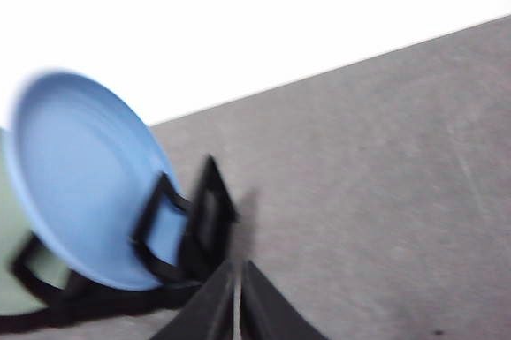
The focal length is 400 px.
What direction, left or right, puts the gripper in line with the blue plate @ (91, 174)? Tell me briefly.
Left, that's it.

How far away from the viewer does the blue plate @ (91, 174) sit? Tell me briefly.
Close to 35.2 cm.

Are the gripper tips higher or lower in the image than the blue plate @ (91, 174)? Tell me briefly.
The gripper tips are lower in the image.

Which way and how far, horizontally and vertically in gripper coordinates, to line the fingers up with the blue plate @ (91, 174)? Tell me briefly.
You'd move 12.7 cm left and 5.2 cm down.

